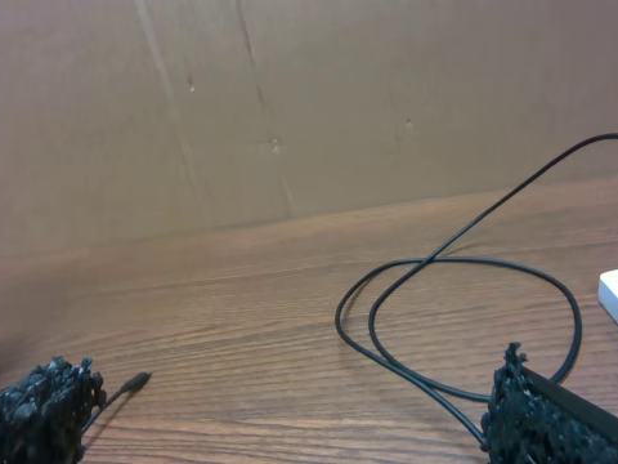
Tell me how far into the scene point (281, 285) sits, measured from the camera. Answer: roughly 49.0 centimeters
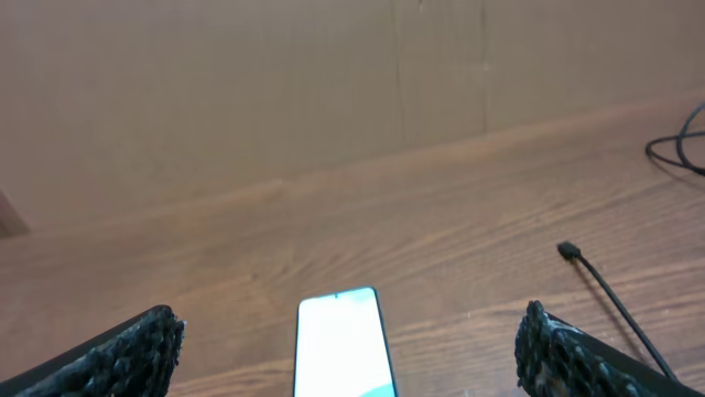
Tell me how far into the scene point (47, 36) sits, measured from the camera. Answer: roughly 49.2 centimeters
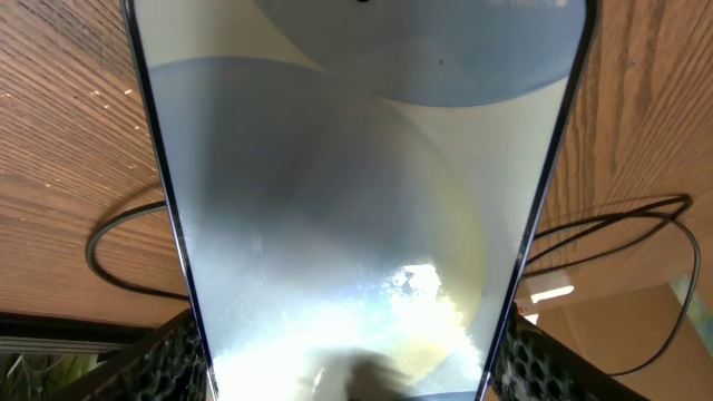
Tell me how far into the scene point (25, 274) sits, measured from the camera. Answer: roughly 24.7 centimeters
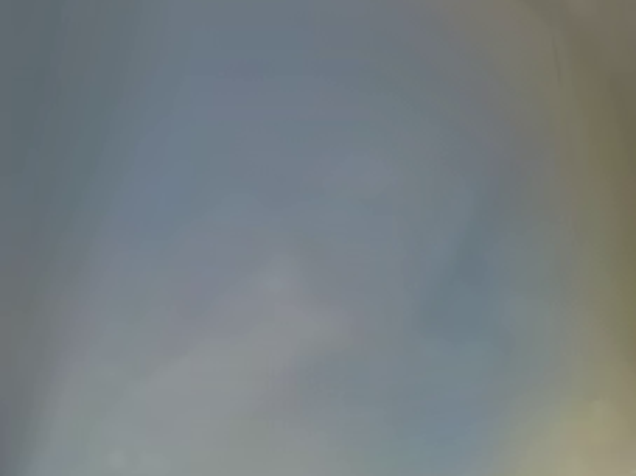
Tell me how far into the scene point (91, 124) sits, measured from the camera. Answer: roughly 7.2 centimeters
